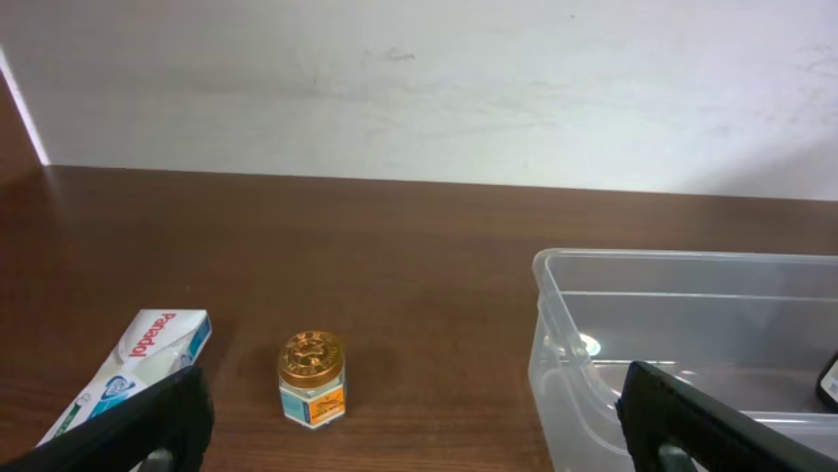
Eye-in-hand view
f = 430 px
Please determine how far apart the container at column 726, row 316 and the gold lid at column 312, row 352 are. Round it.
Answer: 12 inches
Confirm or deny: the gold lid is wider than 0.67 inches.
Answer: yep
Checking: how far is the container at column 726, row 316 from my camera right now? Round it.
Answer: 12 inches
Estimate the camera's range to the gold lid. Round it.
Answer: 10 inches
